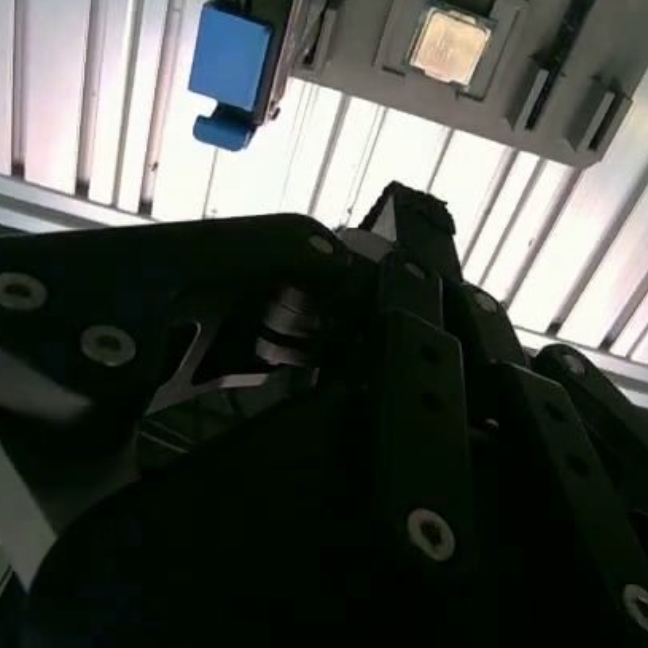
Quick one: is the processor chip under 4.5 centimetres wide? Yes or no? yes
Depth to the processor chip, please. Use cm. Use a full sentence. From the viewpoint of this photo, the processor chip is 31.4 centimetres away.
